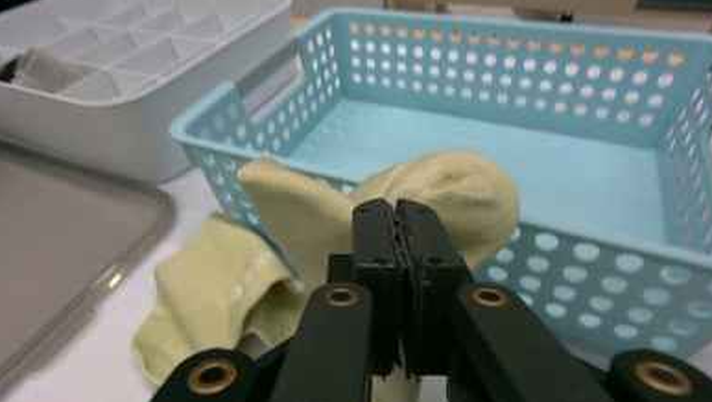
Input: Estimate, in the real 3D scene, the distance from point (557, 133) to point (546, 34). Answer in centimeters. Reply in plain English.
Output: They're about 8.0 centimetres apart.
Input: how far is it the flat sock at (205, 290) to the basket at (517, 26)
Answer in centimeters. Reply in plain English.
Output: Looks like 28.1 centimetres.
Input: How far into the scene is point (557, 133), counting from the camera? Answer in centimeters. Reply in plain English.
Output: I'd estimate 32.9 centimetres.
